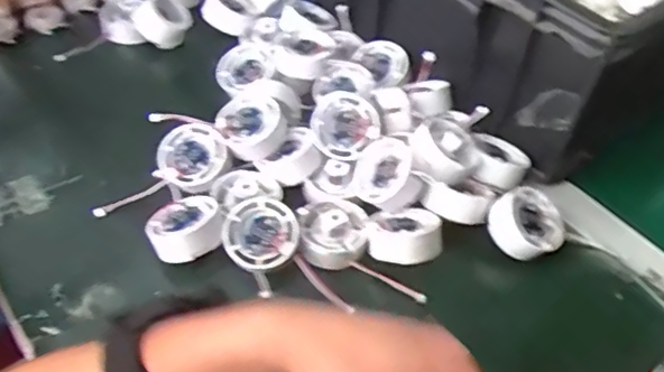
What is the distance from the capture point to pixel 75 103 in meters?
0.688

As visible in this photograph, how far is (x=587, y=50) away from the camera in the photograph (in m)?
0.481

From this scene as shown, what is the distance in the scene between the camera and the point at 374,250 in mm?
510

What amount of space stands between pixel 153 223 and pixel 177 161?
71mm

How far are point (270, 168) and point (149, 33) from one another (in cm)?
26.6

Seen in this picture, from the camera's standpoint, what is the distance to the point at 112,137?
0.664 metres

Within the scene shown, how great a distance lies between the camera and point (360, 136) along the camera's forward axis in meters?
0.557

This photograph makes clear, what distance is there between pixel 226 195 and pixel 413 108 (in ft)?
0.579

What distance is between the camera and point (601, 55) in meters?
0.477

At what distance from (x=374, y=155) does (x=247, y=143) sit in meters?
0.108

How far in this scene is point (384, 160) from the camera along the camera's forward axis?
1.736ft

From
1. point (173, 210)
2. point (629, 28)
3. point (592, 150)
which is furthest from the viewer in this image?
point (592, 150)

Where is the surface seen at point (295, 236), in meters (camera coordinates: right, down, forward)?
(-0.028, 0.039, 0.502)

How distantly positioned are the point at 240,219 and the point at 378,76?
0.236 metres

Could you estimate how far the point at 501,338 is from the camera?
55.2cm

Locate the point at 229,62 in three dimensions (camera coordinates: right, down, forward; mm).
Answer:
(-103, -124, 652)

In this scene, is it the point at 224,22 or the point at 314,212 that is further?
the point at 224,22

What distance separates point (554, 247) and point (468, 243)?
0.221 ft

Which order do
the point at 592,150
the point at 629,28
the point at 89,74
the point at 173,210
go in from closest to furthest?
the point at 629,28, the point at 173,210, the point at 592,150, the point at 89,74

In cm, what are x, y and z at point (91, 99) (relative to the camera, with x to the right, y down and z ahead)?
(-25.4, -9.2, 68.9)

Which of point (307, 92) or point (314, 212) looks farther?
point (307, 92)

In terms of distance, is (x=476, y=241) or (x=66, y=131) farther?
(x=66, y=131)

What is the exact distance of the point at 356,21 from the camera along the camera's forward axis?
69.1cm
